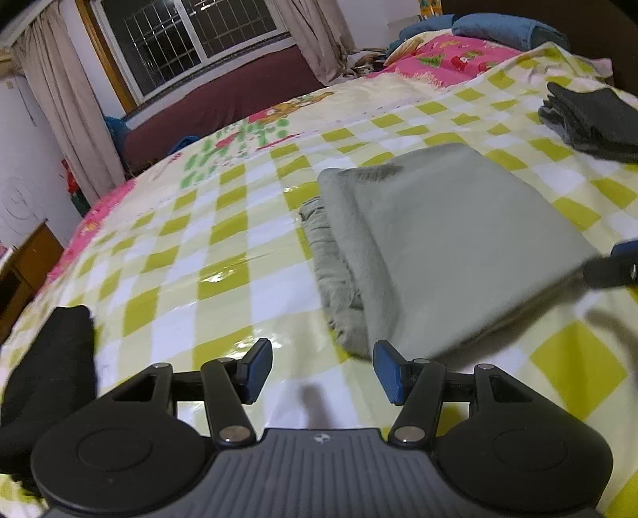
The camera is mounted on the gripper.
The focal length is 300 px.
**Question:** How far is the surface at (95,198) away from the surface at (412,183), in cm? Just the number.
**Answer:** 247.2

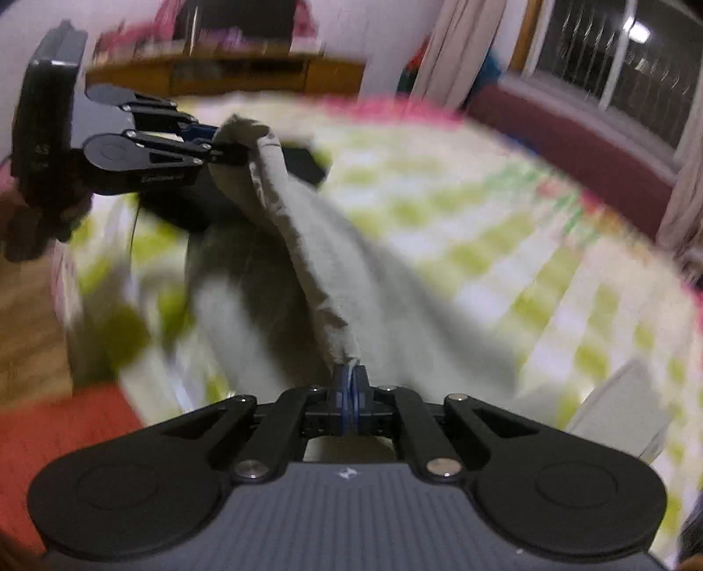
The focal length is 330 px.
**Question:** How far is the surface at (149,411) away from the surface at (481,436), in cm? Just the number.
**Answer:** 20.3

